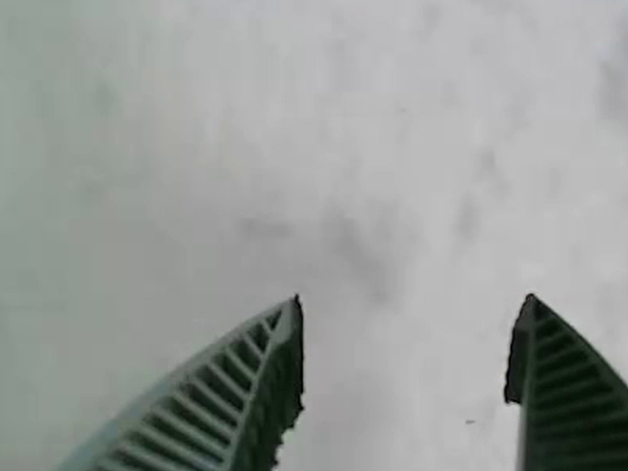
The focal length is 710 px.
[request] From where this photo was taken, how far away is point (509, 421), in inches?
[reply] 7 in
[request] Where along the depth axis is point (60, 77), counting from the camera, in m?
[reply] 0.21 m
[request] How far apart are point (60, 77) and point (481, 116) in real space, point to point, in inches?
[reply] 5 in
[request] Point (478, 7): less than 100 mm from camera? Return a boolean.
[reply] false
